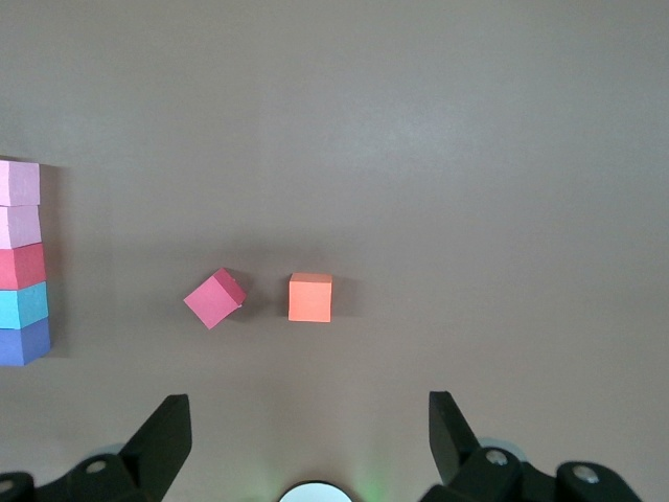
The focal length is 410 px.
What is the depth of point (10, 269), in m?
0.576
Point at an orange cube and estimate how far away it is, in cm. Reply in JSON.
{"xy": [309, 298], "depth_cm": 59.1}
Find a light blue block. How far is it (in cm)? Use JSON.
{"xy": [24, 307], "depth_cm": 60.0}
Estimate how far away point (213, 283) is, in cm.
58.4
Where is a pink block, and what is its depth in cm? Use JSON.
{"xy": [220, 297], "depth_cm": 58.6}
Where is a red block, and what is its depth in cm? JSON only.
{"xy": [22, 264], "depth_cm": 59.3}
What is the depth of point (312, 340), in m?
0.664
